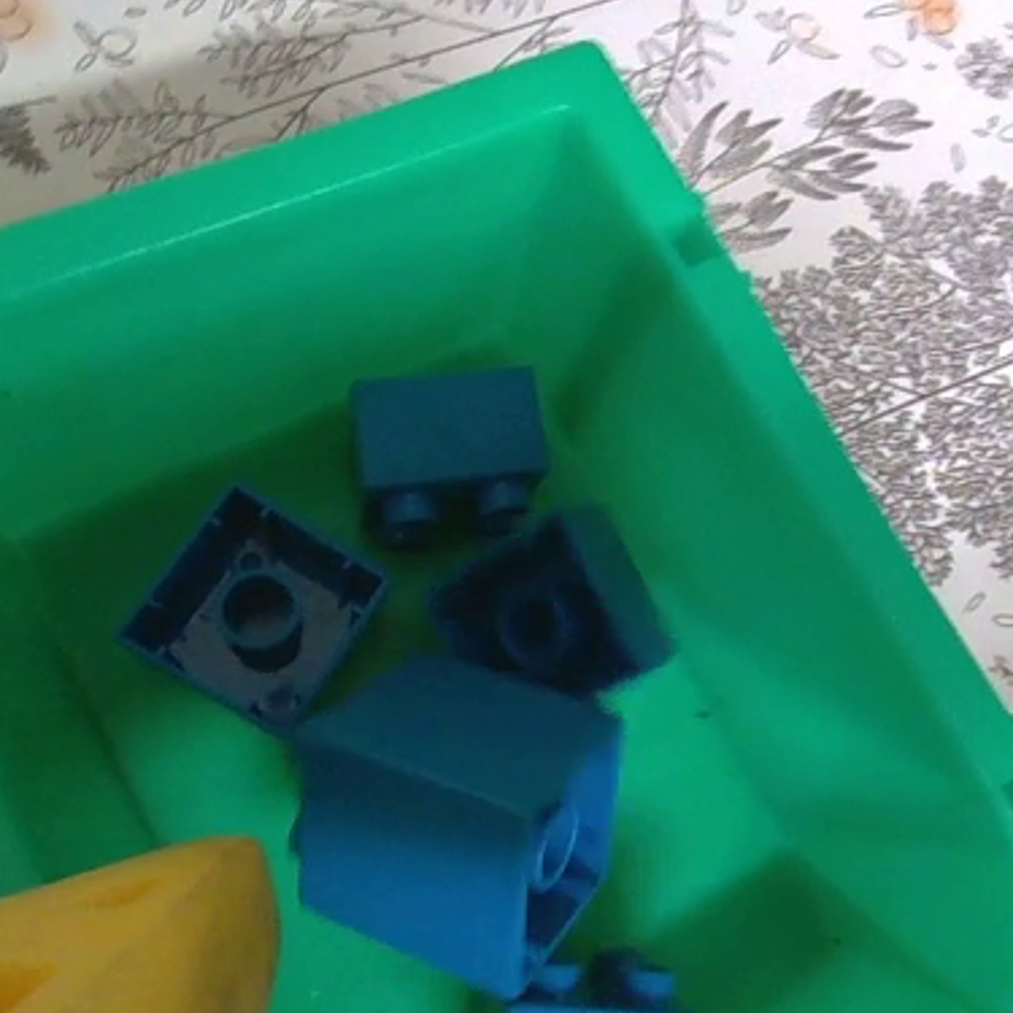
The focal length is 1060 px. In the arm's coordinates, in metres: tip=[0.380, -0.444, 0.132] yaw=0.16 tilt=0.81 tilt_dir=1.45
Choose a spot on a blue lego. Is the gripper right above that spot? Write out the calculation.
Blue lego: pixel (452, 833)
Where the gripper would land: (547, 866)
Gap right in the image ≈ -0.012 m
Gap up in the image ≈ 0.005 m
Image right, in the arm's axes = (cos(yaw), sin(yaw)) = (cos(0.16), sin(0.16)) = (0.987, 0.159)
Image up, in the arm's axes = (-sin(yaw), cos(yaw)) = (-0.159, 0.987)
Move = gap right × image right + gap up × image up = -0.012 × (0.987, 0.159) + 0.005 × (-0.159, 0.987) = (-0.013, 0.003) m
Target = tip + move = (0.380, -0.444) + (-0.013, 0.003) = (0.367, -0.441) m
Length of the move = √((-0.013)² + 0.003²) = 0.013 m
Lined up (within 0.02 m)? 0.013 < 0.02, so yes
